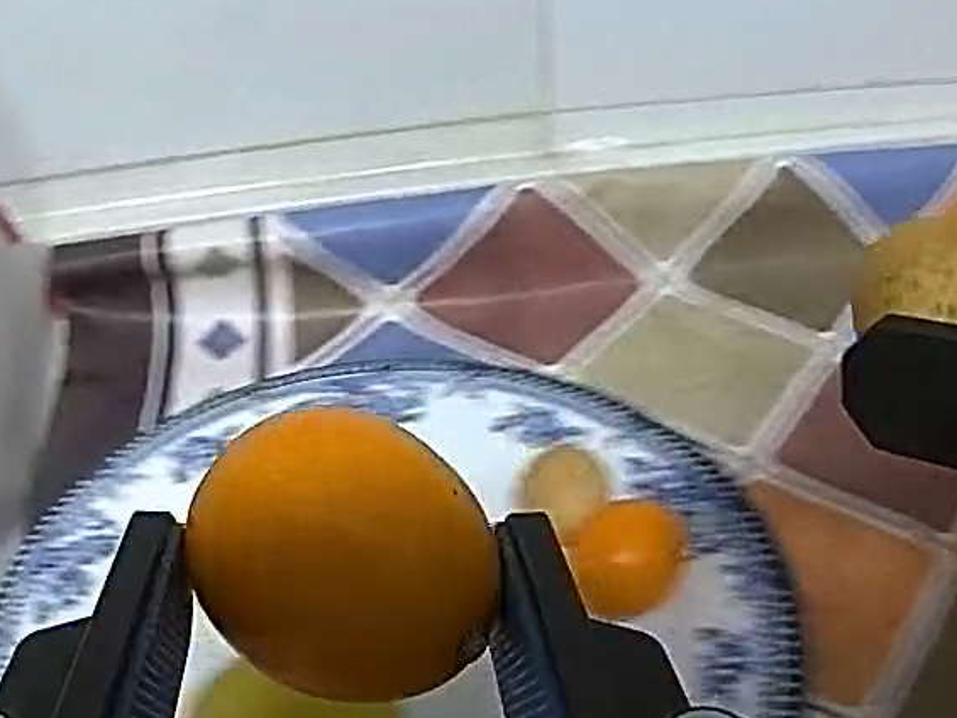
1. To end up at the small smooth orange citrus fruit near [625, 559], does the round orange fruit near [344, 559] have to move farther from the camera or closer to it?
farther
2. In which direction, left or right, would the small smooth orange citrus fruit near [625, 559] need to slide to be horizontally centred in this wrist-camera image?
left
3. I'm trying to figure out the layout here. Is the small smooth orange citrus fruit near [625, 559] on the left or the right of the round orange fruit near [344, 559] in the photo?
right
4. If the gripper fingers can only open to 50 millimeters, is the round orange fruit near [344, 559] narrow enough to fit between them?
Yes
